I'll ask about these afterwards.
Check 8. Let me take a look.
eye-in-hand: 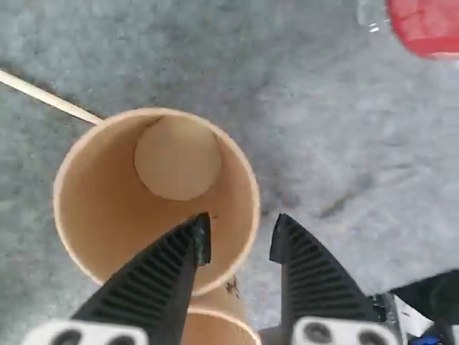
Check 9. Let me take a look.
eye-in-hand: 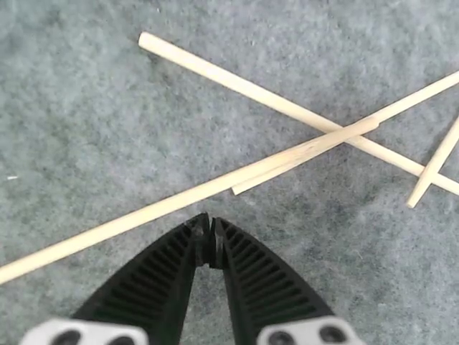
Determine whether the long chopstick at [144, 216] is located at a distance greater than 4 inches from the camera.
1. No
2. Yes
2
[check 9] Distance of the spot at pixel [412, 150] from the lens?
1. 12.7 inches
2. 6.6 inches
2
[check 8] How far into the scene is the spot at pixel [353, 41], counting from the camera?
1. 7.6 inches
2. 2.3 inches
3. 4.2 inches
1
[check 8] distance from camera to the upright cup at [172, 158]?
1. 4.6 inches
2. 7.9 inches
2
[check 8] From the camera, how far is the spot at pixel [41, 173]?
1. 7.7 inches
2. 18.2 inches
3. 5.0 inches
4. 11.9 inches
1
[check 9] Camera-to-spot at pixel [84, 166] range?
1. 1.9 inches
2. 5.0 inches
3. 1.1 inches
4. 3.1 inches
2
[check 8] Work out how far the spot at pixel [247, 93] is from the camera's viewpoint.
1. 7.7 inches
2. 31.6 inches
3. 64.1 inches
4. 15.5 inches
1
